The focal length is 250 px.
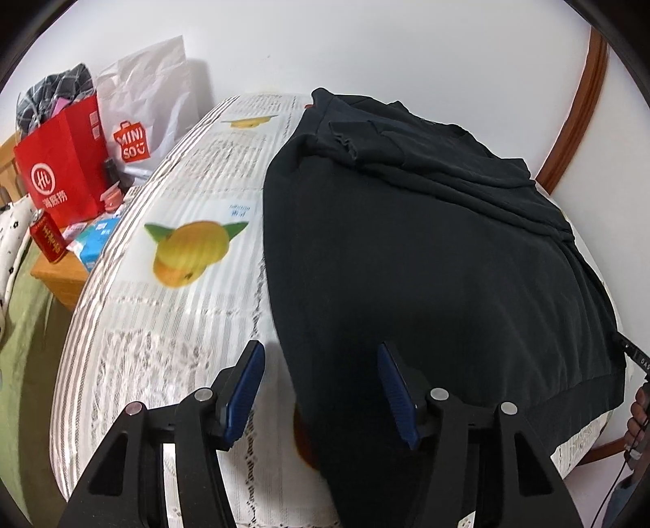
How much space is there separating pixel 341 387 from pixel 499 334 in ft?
0.379

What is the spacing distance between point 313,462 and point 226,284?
0.352 feet

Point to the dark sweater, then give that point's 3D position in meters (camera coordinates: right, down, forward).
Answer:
(427, 252), at (0.078, -0.020, 0.171)

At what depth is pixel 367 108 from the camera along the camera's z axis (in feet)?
1.167

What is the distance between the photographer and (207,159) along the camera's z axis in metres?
0.216

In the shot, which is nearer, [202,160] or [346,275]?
[346,275]

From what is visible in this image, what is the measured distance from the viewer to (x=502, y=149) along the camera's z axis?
0.479m

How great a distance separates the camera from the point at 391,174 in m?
0.224

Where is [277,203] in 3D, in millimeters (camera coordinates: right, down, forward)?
(-31, -55, 172)

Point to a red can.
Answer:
[47, 239]

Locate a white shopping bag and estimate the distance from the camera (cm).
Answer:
[150,102], 27.8 cm

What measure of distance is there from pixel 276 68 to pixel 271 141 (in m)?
0.284

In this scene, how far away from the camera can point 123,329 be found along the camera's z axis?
0.354 ft

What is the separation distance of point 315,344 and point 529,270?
222 mm

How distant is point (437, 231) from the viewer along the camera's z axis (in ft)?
0.624

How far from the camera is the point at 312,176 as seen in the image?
0.649 feet

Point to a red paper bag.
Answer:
[61, 174]

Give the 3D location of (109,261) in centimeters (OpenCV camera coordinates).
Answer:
(-15.3, -1.3, 13.1)

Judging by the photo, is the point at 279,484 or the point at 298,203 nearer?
the point at 279,484

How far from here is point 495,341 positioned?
0.431 ft

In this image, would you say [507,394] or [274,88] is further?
[274,88]
